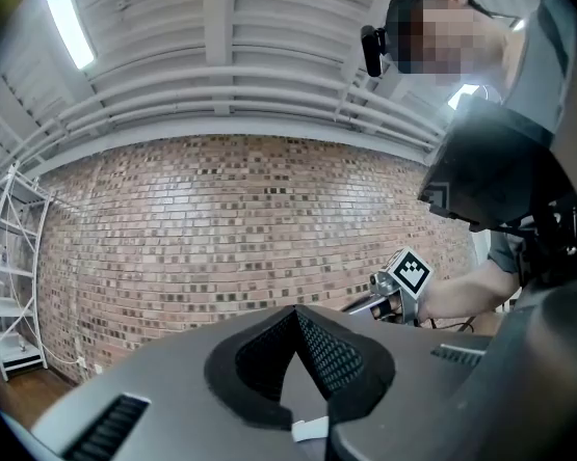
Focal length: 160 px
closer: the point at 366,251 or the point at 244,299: The point at 244,299
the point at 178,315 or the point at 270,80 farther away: The point at 270,80
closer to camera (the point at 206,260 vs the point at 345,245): The point at 206,260
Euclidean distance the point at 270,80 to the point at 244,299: 183 centimetres
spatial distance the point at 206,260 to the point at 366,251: 118 centimetres
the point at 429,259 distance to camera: 129 centimetres
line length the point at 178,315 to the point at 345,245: 125 centimetres
